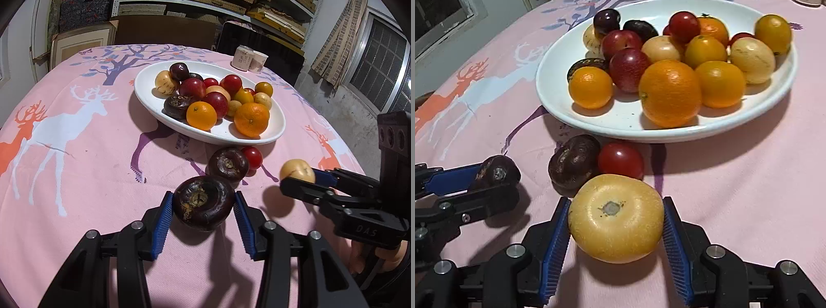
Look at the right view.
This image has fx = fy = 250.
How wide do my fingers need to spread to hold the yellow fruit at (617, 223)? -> about 0.042 metres
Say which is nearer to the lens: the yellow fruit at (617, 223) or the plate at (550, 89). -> the yellow fruit
